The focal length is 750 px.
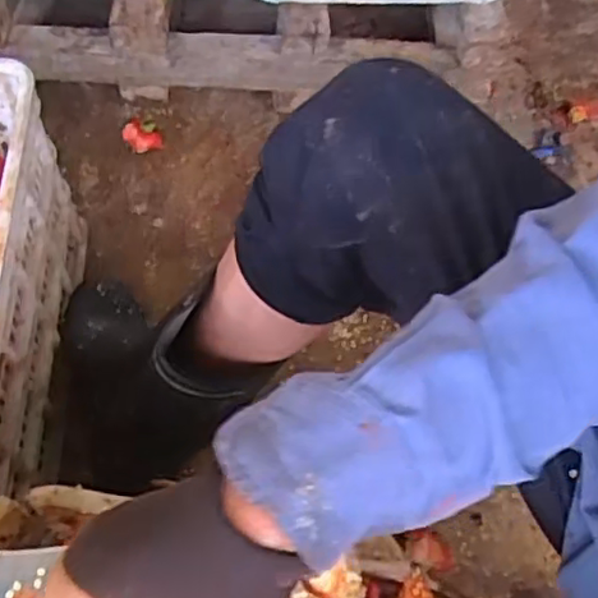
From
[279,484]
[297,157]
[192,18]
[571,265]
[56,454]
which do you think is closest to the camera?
[279,484]

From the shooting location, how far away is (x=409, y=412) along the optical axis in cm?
31.1

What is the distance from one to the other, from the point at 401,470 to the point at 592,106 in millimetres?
945

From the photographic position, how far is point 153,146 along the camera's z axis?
41.14 inches

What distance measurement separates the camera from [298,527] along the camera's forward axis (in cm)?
29.5

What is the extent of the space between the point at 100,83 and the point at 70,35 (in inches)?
3.84

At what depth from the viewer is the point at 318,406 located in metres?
0.316

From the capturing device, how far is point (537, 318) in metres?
0.331

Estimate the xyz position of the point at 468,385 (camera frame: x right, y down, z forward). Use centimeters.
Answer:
(6.8, 3.4, 31.8)

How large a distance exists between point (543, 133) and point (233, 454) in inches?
36.35

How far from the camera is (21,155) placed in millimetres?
687

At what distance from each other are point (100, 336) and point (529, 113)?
0.694 meters

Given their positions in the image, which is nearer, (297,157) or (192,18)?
(297,157)

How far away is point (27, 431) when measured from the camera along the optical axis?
75.0 cm

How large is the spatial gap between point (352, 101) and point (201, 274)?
474 mm

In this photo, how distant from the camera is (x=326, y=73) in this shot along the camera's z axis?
103.7 cm

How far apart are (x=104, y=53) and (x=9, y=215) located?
0.438 m

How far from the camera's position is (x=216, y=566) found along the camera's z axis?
290 millimetres

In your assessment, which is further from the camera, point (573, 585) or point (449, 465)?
point (573, 585)

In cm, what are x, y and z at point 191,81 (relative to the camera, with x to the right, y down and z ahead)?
(-15.7, -31.5, 104.8)

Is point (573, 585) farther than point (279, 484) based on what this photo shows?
Yes

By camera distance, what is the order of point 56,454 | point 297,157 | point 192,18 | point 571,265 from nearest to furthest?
point 571,265, point 297,157, point 56,454, point 192,18

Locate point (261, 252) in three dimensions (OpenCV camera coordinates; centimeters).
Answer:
(-3.2, -3.9, 60.4)
